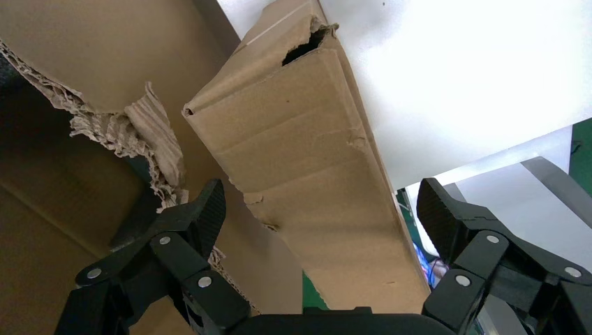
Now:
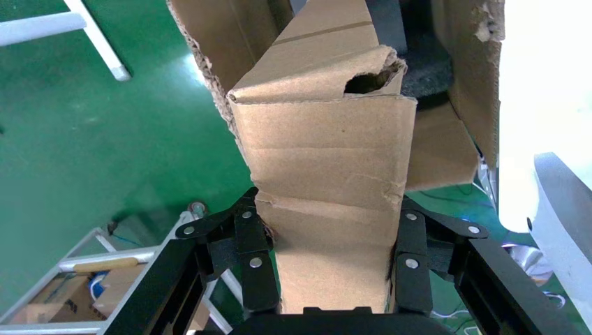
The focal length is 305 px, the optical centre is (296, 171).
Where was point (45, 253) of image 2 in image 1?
out of view
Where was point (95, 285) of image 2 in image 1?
out of view
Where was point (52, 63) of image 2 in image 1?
out of view
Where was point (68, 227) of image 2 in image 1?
out of view
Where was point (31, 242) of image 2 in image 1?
out of view
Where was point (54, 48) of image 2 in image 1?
out of view
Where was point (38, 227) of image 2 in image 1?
out of view
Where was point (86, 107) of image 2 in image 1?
out of view
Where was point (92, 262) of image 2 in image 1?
out of view
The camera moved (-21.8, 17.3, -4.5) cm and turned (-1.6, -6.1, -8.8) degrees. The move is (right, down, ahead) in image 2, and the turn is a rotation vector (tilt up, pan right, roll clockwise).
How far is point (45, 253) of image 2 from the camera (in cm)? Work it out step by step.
Same point in image 1: out of view, so can't triangulate
Estimated depth ≈ 248.2 cm
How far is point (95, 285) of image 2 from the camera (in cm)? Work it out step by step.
Same point in image 1: out of view, so can't triangulate
Estimated depth ≈ 145.9 cm
